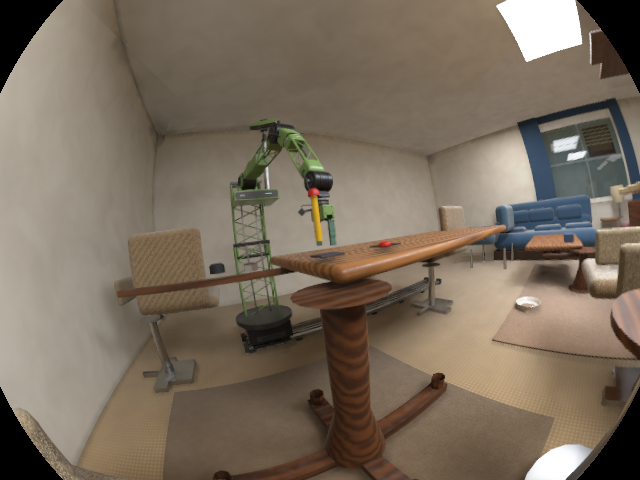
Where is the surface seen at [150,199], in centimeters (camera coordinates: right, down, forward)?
(-244.1, -58.3, 233.2)

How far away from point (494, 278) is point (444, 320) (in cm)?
147.9

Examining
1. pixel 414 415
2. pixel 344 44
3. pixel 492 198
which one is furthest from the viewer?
pixel 492 198

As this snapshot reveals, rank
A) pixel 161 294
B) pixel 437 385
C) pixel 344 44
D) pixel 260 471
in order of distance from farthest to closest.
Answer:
pixel 344 44 → pixel 161 294 → pixel 437 385 → pixel 260 471

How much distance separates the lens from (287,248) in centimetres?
334.8

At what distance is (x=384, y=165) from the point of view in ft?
14.430

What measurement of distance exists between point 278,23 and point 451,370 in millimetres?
2906

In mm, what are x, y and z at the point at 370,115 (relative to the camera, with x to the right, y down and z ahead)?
(850, -2096, 3078)

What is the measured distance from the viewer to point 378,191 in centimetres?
426.3

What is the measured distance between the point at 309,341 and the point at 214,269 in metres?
1.367

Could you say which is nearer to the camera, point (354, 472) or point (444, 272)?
point (354, 472)

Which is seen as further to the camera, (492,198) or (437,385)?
(492,198)

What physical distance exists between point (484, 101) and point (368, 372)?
4.130 meters

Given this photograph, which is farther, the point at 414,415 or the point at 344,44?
the point at 344,44

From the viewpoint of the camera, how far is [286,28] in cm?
122.3

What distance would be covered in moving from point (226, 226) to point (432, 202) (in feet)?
16.606

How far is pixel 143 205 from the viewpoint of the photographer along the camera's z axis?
2.049 metres

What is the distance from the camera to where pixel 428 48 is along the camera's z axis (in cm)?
143.0

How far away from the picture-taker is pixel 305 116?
9.750 ft

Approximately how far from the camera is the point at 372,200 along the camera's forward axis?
4.174m

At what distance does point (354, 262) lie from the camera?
0.582 meters

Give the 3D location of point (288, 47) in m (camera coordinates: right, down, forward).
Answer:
(-0.315, -1.927, 1.486)

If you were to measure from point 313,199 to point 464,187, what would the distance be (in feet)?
17.476
